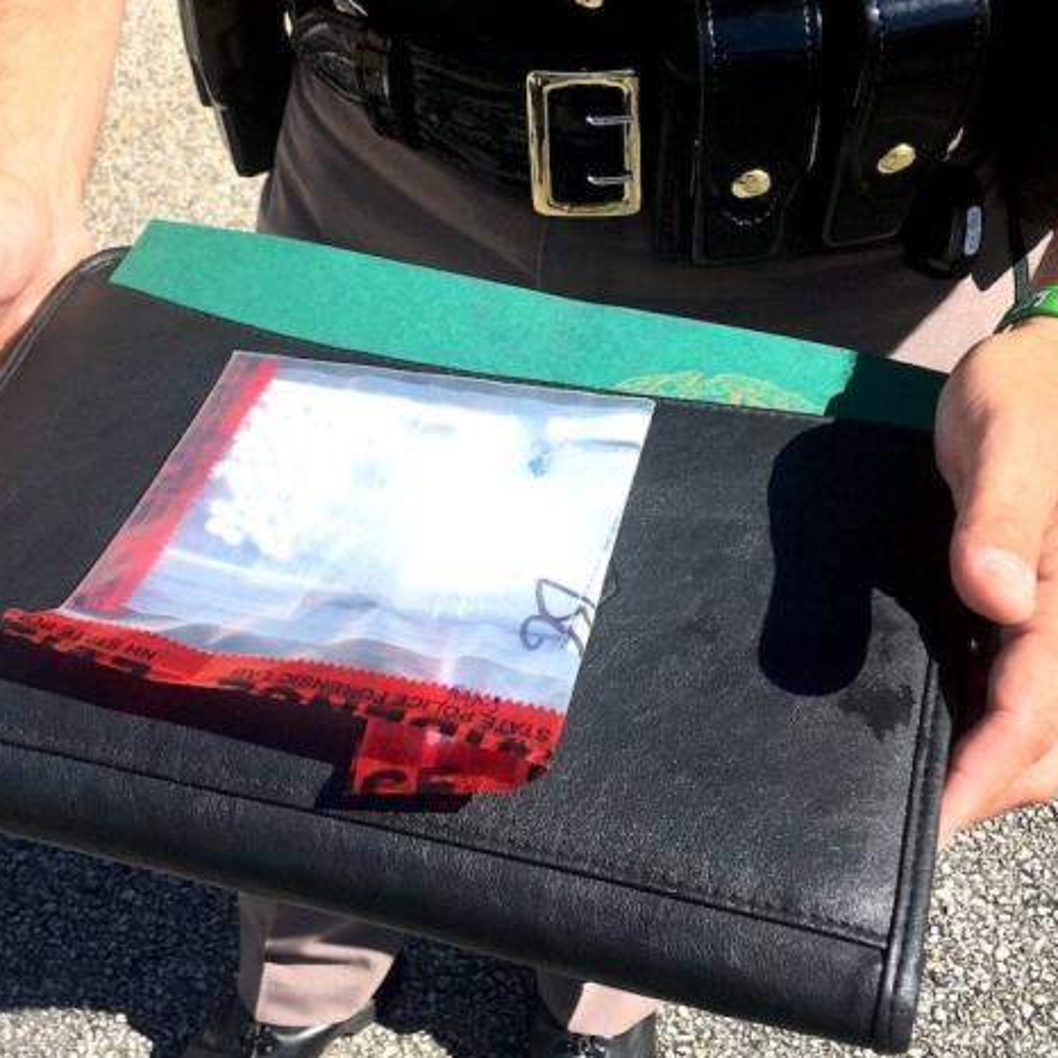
<question>Say the depth of the gold belt buckle at column 607, row 121.</question>
<answer>about 0.955 metres</answer>
<question>Tell me the width of the gold belt buckle at column 607, row 121 in the real world.</question>
<answer>about 0.048 metres</answer>
